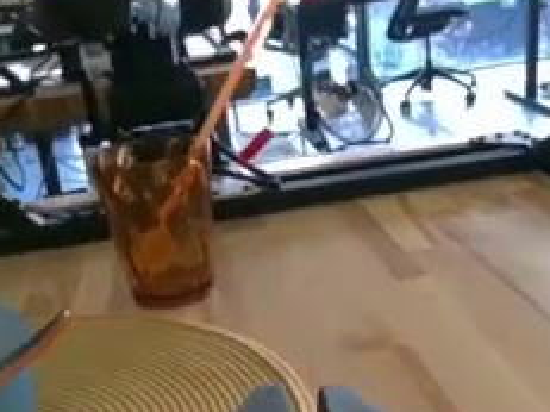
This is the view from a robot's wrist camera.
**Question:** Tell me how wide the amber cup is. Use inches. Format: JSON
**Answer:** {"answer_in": 2.9}

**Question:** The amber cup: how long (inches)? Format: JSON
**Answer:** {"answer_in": 5.0}

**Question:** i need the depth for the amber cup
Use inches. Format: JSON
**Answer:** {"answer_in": 20.8}

